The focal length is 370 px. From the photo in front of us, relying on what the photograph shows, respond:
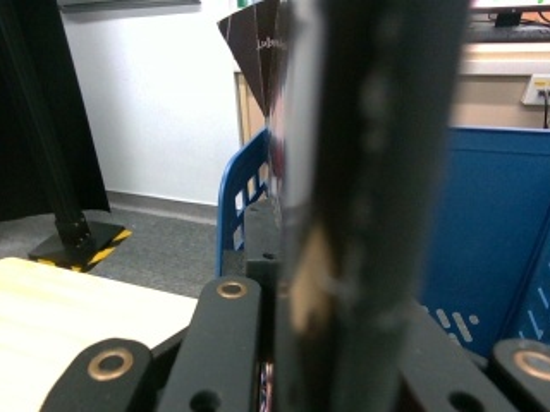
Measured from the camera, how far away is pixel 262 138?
0.210m

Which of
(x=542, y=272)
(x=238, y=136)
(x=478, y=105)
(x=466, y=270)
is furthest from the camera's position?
(x=238, y=136)

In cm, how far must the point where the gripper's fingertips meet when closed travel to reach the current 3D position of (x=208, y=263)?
141.0

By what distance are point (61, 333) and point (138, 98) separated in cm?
132.3

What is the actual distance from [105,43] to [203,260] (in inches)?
37.90

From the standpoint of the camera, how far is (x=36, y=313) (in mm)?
448

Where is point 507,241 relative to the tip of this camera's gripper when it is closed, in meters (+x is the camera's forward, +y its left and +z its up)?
(0.124, -0.140, -0.015)

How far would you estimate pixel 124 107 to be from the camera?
159.0 cm

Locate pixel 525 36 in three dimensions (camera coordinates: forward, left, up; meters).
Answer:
(1.255, -0.808, 0.549)

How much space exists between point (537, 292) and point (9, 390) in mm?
464

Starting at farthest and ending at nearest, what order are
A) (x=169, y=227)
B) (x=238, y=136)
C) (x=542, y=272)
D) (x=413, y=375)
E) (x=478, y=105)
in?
(x=169, y=227) → (x=238, y=136) → (x=478, y=105) → (x=542, y=272) → (x=413, y=375)

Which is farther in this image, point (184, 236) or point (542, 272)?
point (184, 236)

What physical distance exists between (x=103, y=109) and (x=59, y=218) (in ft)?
1.715

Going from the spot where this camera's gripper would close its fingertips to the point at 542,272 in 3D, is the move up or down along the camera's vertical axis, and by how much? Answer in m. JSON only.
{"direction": "down", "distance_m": 0.031}

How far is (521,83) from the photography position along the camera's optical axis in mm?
1162

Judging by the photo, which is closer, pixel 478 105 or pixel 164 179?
pixel 478 105

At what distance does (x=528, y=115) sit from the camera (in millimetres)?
1199

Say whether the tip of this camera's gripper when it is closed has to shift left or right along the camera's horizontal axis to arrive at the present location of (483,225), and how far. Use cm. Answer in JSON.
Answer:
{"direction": "right", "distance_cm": 12.6}

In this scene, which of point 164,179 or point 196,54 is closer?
point 196,54

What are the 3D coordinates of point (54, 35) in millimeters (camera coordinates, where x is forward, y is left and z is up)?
(1244, 769, 596)

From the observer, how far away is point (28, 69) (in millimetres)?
1259

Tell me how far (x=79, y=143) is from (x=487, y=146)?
1559mm

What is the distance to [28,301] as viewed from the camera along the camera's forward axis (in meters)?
0.466

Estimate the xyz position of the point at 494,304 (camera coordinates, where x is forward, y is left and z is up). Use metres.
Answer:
(0.261, -0.148, -0.067)

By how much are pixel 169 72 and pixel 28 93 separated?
1.683 feet

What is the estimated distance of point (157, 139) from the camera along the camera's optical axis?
162.9 centimetres

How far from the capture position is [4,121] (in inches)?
53.15
